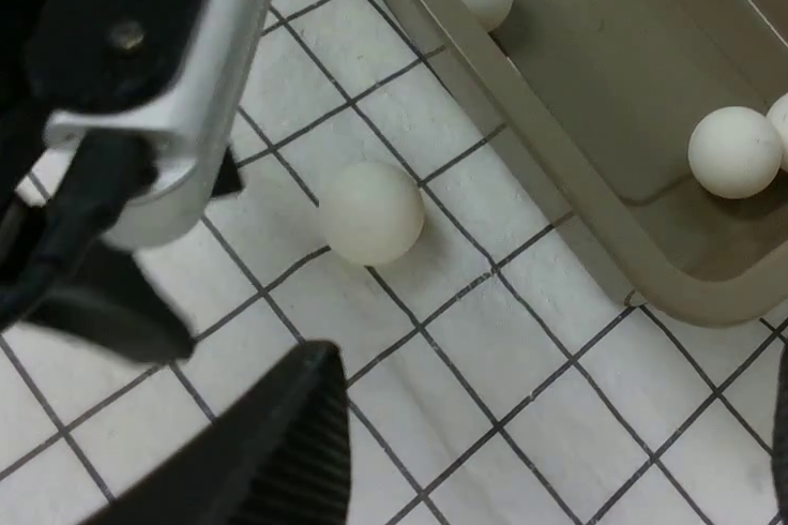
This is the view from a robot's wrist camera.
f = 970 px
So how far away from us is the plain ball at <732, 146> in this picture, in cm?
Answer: 41.0 cm
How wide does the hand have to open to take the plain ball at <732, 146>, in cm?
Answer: 3.9 cm
